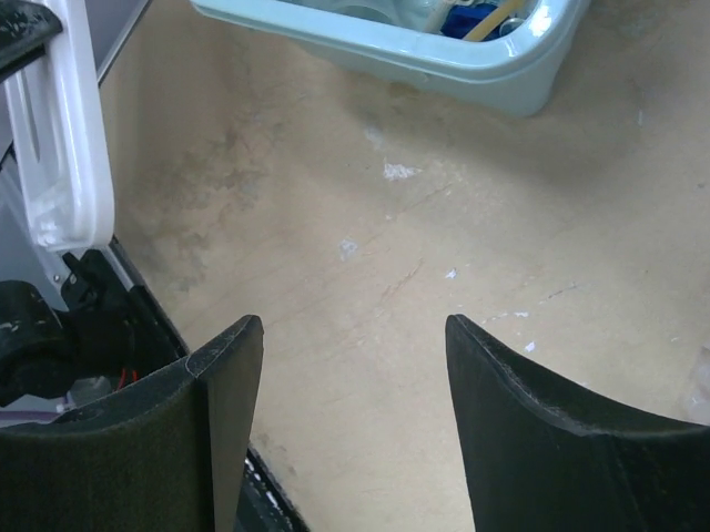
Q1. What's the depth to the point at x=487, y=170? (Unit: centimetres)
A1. About 33.1 cm

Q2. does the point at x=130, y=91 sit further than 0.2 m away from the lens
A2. Yes

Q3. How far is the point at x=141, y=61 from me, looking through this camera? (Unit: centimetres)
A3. About 49.0 cm

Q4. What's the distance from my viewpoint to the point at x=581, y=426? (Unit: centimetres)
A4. About 6.4 cm

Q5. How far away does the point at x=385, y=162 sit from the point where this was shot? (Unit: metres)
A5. About 0.365 m

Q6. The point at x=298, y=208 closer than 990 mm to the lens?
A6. Yes

